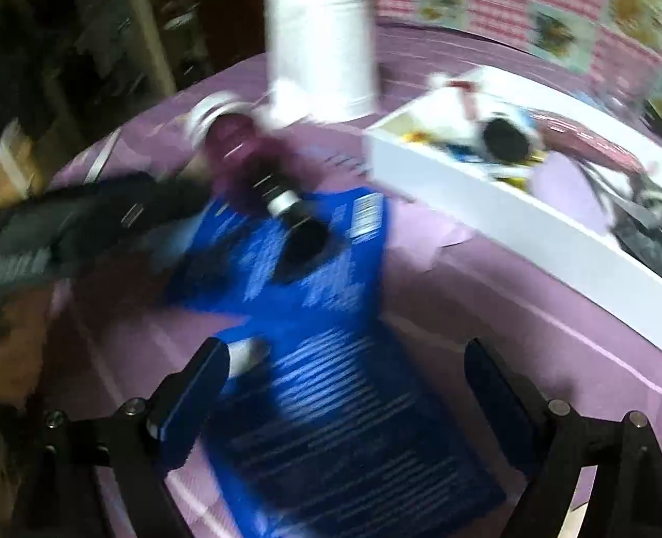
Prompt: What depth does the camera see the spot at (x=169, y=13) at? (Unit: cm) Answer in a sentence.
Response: The spot at (x=169, y=13) lies at roughly 152cm from the camera.

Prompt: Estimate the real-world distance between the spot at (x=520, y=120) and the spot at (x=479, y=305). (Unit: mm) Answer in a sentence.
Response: The direct distance between the spot at (x=520, y=120) and the spot at (x=479, y=305) works out to 103mm.

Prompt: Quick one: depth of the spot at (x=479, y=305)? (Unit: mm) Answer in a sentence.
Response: The depth of the spot at (x=479, y=305) is 142mm.

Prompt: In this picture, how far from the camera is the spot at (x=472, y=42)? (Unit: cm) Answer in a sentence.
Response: Measured from the camera, the spot at (x=472, y=42) is 44cm away.

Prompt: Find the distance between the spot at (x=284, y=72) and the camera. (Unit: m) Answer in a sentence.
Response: Looking through the camera, the spot at (x=284, y=72) is about 0.26m away.

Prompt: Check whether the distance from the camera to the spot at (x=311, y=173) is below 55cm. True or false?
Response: True.

